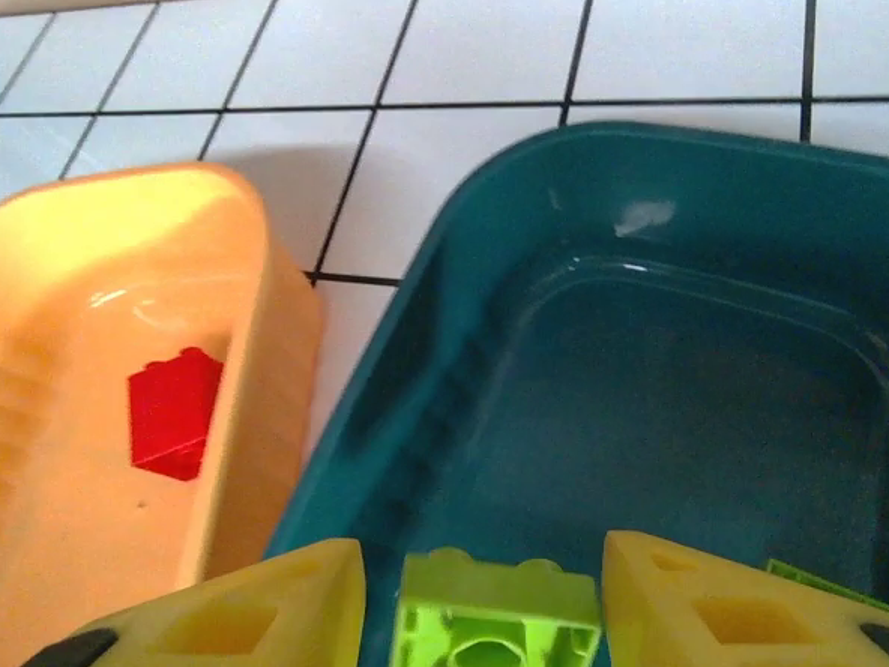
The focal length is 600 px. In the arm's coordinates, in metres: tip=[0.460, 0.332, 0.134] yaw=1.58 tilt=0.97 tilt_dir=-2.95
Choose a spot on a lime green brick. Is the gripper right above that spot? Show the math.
Lime green brick: at (488, 631)
Spot straight below the gripper: (483, 569)
Gap right in the image ≈ 0.001 m
Gap up in the image ≈ -0.009 m
Image right, in the arm's axes = (cos(yaw), sin(yaw)) = (cos(1.58), sin(1.58)) = (-0.009, 1.000)
Image up, in the arm's axes = (-sin(yaw), cos(yaw)) = (-1.000, -0.009)
Move = gap right × image right + gap up × image up = 0.001 × (-0.009, 1.000) + (-0.009) × (-1.000, -0.009) = (0.009, 0.001) m
Target = tip + move = (0.460, 0.332) + (0.009, 0.001) = (0.469, 0.333) m
Length of the move = √(0.009² + 0.001²) = 0.009 m
Lined up (within 0.02 m)? 0.009 < 0.02, so yes
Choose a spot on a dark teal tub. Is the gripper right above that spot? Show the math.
Dark teal tub: at (662, 331)
Spot straight below the gripper: (483, 569)
Gap right in the image ≈ 0.043 m
Gap up in the image ≈ 0.092 m
Image right, in the arm's axes = (cos(yaw), sin(yaw)) = (cos(1.58), sin(1.58)) = (-0.009, 1.000)
Image up, in the arm's axes = (-sin(yaw), cos(yaw)) = (-1.000, -0.009)
Move = gap right × image right + gap up × image up = 0.043 × (-0.009, 1.000) + 0.092 × (-1.000, -0.009) = (-0.092, 0.042) m
Target = tip + move = (0.460, 0.332) + (-0.092, 0.042) = (0.368, 0.374) m
Length of the move = √((-0.092)² + 0.042²) = 0.101 m
Lined up (within 0.02 m)? 0.101 ≥ 0.02, so no
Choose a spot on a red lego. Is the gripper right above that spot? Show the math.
Red lego: at (174, 391)
Spot straight below the gripper: (483, 569)
Gap right in the image ≈ -0.136 m
Gap up in the image ≈ 0.077 m
Image right, in the arm's axes = (cos(yaw), sin(yaw)) = (cos(1.58), sin(1.58)) = (-0.009, 1.000)
Image up, in the arm's axes = (-sin(yaw), cos(yaw)) = (-1.000, -0.009)
Move = gap right × image right + gap up × image up = -0.136 × (-0.009, 1.000) + 0.077 × (-1.000, -0.009) = (-0.076, -0.137) m
Target = tip + move = (0.460, 0.332) + (-0.076, -0.137) = (0.384, 0.195) m
Length of the move = √((-0.076)² + (-0.137)²) = 0.157 m
Lined up (within 0.02 m)? 0.157 ≥ 0.02, so no
